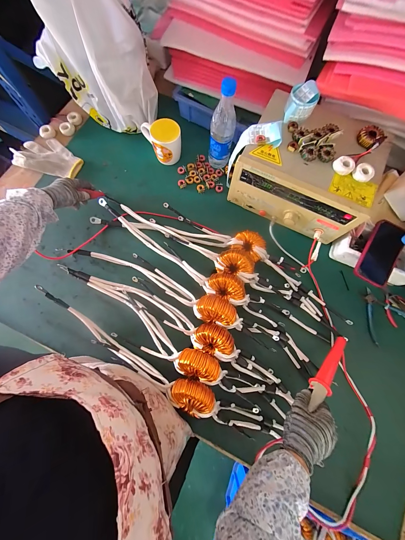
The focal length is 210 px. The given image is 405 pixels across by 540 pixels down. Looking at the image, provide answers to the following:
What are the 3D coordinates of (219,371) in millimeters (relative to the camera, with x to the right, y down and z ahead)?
(39, 226, 469)

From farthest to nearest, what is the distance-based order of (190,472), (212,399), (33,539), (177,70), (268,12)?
1. (190,472)
2. (177,70)
3. (268,12)
4. (212,399)
5. (33,539)

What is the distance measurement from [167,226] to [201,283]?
0.198 m

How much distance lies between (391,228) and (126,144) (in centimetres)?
81.3

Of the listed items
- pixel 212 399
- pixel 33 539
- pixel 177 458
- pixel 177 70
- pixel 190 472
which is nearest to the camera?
pixel 33 539

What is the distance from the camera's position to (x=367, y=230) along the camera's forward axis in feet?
1.837

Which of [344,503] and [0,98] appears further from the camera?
[0,98]

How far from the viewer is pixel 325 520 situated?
46.0 centimetres

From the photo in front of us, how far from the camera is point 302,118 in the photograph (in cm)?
50.1

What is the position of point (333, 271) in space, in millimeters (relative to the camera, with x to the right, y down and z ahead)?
(379, 5, 610)

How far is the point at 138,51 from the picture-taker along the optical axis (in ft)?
1.688

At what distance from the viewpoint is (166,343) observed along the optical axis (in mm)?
509

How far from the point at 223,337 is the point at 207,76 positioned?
0.718 m

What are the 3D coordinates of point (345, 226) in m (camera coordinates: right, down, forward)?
(0.348, -0.107, 0.512)

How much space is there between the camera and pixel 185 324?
52.8cm

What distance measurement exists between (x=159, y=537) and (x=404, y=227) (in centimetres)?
74.6

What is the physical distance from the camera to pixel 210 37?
577 millimetres

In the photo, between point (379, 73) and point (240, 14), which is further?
point (240, 14)

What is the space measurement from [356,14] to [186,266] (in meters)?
0.590

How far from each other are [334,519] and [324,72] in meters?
1.023

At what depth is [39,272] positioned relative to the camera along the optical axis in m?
0.567

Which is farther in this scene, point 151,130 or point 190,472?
point 190,472

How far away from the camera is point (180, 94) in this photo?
2.132ft
